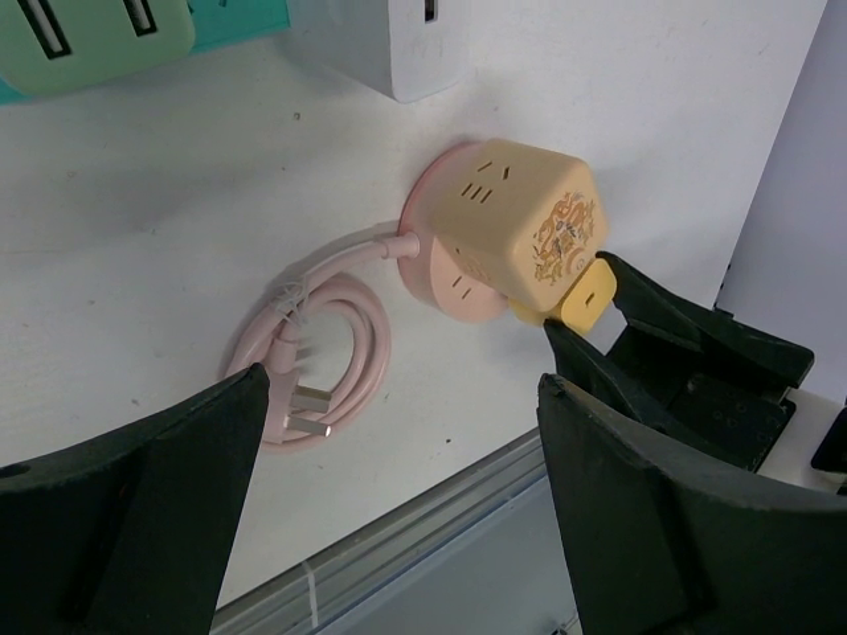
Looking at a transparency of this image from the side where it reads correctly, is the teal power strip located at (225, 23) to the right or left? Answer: left
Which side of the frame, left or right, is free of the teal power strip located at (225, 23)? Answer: right
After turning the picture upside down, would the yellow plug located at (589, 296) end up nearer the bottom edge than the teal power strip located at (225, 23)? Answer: no
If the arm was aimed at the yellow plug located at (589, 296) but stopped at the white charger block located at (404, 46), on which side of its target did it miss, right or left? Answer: left
